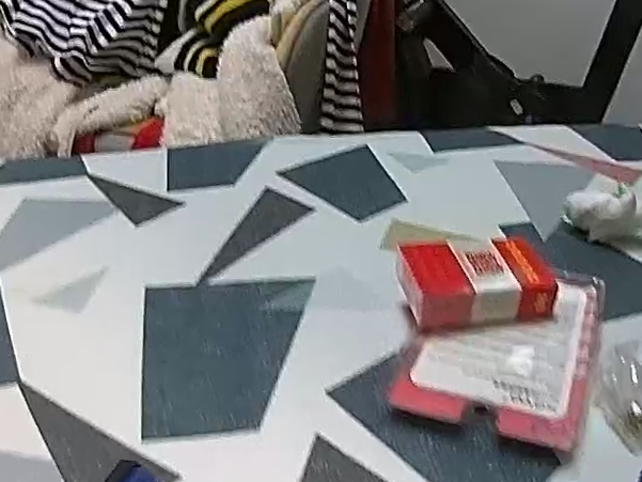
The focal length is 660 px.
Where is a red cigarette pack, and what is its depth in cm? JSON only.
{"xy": [453, 281], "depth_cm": 38.3}
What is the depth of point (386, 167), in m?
0.623
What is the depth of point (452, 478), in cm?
31.2
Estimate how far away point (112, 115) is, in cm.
83.1
